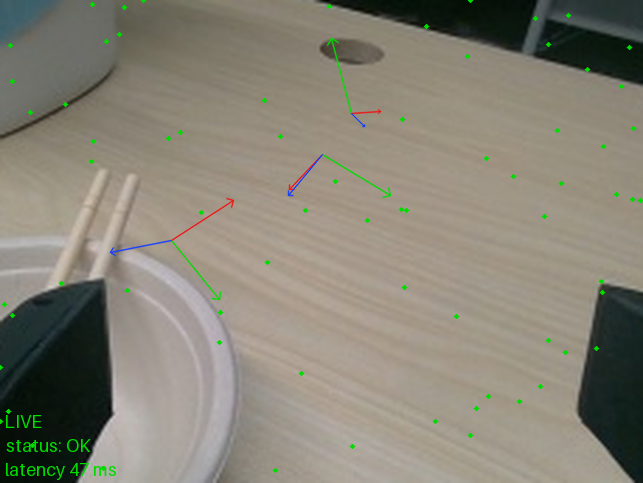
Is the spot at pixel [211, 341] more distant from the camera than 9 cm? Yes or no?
yes
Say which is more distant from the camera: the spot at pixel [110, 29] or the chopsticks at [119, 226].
the spot at pixel [110, 29]
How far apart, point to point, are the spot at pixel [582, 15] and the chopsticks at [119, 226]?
~200.5 cm
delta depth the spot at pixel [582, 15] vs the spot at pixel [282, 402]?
~168.0 cm
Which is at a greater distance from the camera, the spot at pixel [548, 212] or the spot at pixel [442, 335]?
the spot at pixel [548, 212]
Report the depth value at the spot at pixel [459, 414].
~22.1 cm
